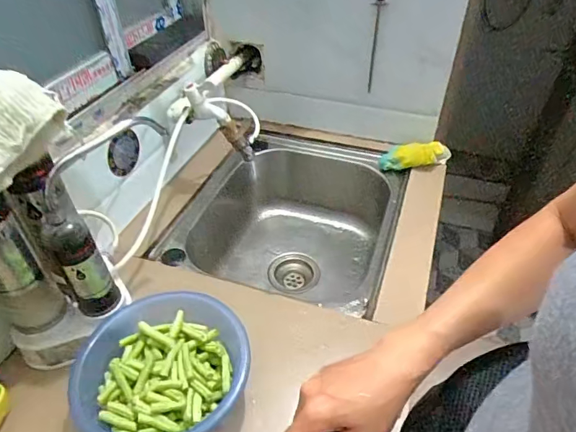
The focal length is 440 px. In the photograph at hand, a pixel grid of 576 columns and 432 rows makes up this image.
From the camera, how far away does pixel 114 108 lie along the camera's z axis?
2.283ft

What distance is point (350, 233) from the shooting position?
0.984 metres

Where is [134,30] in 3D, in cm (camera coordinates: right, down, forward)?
(-26.8, -32.3, 76.1)

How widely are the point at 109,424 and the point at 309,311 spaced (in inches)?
11.26

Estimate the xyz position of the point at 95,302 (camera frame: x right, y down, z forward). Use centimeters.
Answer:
(-23.5, 10.6, 53.3)

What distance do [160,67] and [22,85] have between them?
39.7 centimetres

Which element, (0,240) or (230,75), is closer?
(0,240)

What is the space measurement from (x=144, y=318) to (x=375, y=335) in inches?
11.85

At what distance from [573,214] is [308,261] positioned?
0.633 m

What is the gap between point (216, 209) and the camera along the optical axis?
0.964 meters

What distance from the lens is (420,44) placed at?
33.42 inches

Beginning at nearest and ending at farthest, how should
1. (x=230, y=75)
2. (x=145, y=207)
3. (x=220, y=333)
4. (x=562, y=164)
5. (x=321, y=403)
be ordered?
(x=321, y=403) → (x=220, y=333) → (x=562, y=164) → (x=145, y=207) → (x=230, y=75)

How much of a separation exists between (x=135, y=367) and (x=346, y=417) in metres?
0.267

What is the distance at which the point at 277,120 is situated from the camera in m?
0.984

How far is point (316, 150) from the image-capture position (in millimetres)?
955

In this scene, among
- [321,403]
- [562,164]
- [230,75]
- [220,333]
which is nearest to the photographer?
[321,403]

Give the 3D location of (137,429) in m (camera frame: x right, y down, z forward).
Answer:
(-0.155, 0.221, 0.451)

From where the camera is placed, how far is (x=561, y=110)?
63.0 centimetres

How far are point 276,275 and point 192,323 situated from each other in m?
0.389

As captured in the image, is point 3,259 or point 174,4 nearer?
point 3,259

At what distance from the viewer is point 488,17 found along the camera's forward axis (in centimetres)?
61.8

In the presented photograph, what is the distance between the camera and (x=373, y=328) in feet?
1.940

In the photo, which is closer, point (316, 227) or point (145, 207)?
point (145, 207)
